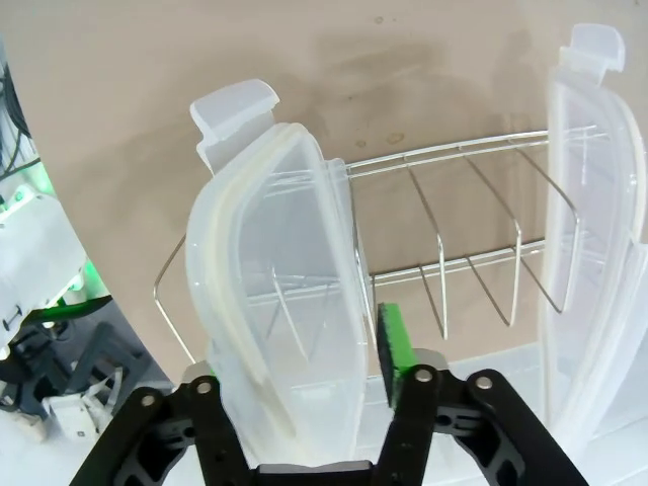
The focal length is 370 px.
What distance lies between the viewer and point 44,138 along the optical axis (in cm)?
24.4

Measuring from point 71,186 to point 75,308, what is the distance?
1.065 feet

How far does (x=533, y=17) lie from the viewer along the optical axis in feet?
0.576

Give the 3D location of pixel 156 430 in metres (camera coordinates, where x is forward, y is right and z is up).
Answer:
(0.087, -0.049, -0.051)

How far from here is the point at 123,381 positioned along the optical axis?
5.459 feet

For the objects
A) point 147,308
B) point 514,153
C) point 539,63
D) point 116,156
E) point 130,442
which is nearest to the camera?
point 130,442

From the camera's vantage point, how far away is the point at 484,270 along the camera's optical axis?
0.274 meters

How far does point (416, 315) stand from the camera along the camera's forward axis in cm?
30.0

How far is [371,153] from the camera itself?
237 mm

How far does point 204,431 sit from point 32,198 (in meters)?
0.529

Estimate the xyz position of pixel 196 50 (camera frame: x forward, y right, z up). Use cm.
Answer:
(20.8, -8.7, 13.3)

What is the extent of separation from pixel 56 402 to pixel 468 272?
6.641 ft

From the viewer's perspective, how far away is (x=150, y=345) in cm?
35.4

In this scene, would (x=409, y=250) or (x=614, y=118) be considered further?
(x=409, y=250)

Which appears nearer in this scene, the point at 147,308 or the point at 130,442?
the point at 130,442

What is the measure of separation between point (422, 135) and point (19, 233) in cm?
49.1

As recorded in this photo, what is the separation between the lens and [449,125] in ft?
0.724

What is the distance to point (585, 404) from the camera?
0.386ft

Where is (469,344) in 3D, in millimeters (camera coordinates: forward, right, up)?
(314, 130, -87)

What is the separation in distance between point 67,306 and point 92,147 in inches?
14.54

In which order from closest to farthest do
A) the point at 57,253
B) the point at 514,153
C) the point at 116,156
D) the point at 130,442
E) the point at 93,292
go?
1. the point at 130,442
2. the point at 514,153
3. the point at 116,156
4. the point at 57,253
5. the point at 93,292

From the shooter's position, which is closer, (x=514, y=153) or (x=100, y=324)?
(x=514, y=153)

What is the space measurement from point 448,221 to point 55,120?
12.98 inches
